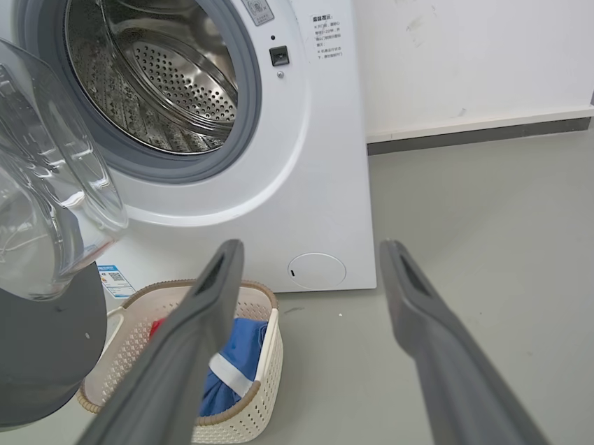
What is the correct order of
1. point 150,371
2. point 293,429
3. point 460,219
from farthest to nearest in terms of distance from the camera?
point 460,219
point 293,429
point 150,371

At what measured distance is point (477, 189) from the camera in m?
0.900

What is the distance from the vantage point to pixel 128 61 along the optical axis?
83.7 cm

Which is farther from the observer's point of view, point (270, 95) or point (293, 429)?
point (293, 429)

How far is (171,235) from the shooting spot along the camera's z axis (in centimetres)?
64.0

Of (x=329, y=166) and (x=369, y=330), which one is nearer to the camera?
(x=329, y=166)

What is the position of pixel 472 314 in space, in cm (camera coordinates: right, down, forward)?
(32.7, 17.1, 63.0)

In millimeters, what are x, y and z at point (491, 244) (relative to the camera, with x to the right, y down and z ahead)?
(429, 49, 749)

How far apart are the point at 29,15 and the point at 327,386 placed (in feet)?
2.266

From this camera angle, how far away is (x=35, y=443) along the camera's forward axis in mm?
605

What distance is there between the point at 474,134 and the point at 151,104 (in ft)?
3.023

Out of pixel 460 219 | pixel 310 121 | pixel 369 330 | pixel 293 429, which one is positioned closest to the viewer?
pixel 310 121

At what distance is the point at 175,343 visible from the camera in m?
0.075

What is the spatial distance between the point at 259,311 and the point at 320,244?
164 mm

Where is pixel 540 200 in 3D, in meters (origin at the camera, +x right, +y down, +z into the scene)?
(0.593, -0.054, 0.821)

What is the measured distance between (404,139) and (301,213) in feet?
2.156

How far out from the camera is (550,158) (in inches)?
36.71

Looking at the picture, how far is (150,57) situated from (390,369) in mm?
853

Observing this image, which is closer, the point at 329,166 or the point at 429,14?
the point at 329,166

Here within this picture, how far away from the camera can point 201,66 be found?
2.700ft

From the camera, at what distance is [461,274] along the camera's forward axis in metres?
0.706

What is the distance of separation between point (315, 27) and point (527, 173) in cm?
79.5

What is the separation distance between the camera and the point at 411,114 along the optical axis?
103.5cm
